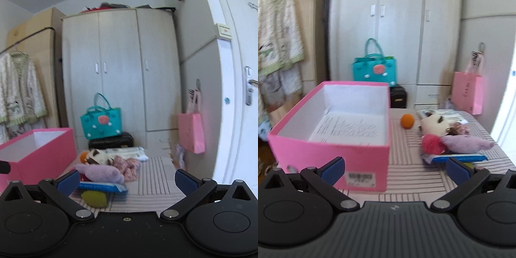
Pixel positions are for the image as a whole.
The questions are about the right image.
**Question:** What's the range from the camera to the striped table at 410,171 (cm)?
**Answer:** I'd estimate 31.4cm.

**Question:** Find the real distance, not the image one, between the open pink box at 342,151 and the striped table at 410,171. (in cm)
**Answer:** Just about 16.2cm.

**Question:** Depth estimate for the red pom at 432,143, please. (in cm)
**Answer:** Depth: 30.9cm.

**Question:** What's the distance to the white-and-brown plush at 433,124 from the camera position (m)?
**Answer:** The white-and-brown plush at 433,124 sits about 0.370m away.

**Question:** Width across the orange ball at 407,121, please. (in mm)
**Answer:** Probably around 41mm.

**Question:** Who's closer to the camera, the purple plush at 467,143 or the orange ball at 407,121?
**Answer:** Going with the purple plush.

